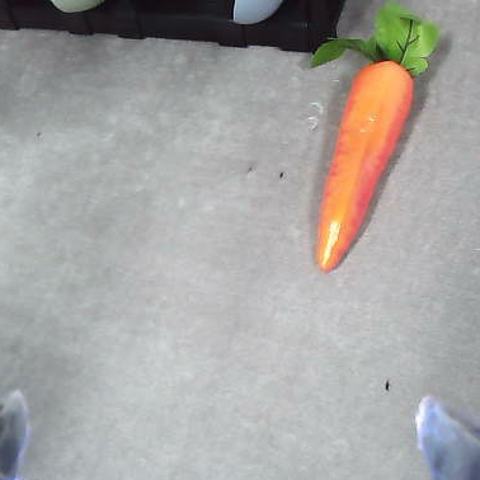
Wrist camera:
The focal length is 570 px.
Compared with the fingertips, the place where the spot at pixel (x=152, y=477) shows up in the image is lower.
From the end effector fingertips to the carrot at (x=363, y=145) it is 275 millimetres.
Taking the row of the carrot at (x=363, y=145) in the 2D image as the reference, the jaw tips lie below it.
